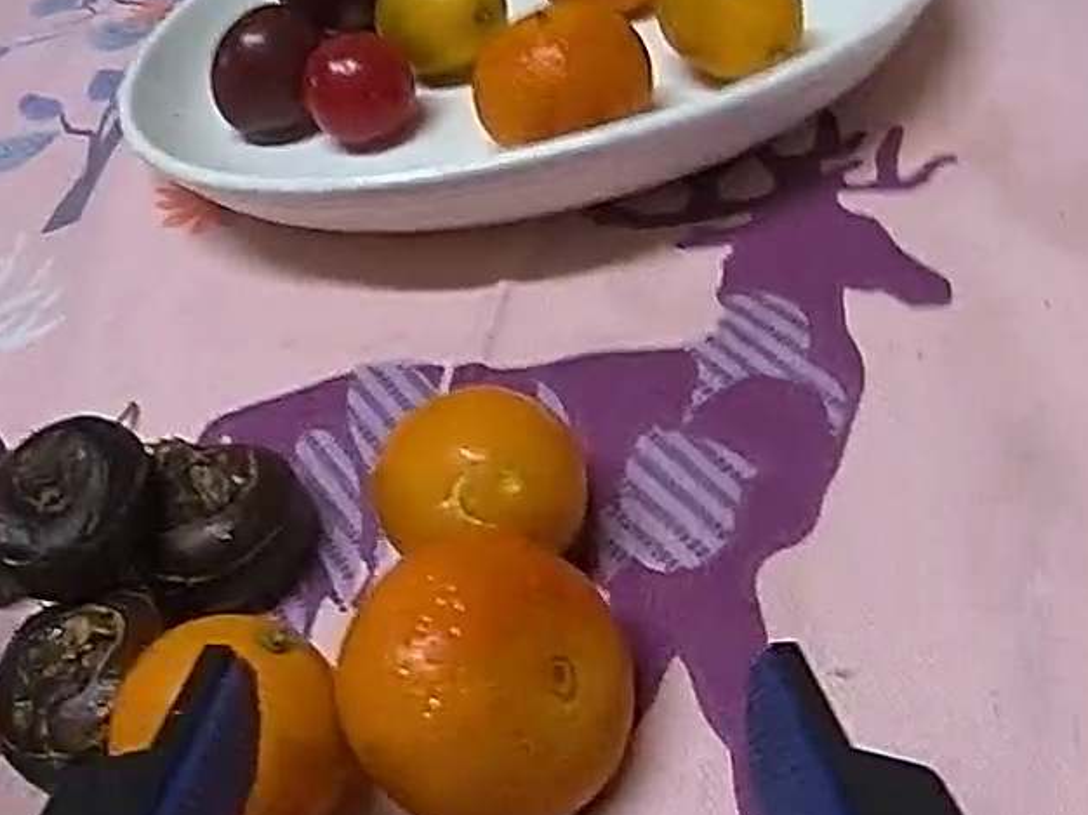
> I want to know how far the red fruit seen at (x=358, y=87) is from the camera. Tell me briefly.
I'd say 27.9 cm.
> I want to know how far the yellow fruit seen at (x=301, y=746) is from the camera. Tell me briefly.
I'd say 14.2 cm.
> Measure how far the yellow fruit seen at (x=301, y=746) and the red fruit seen at (x=358, y=87) are from each other. Tell me briefly.
Estimated: 19.0 cm.
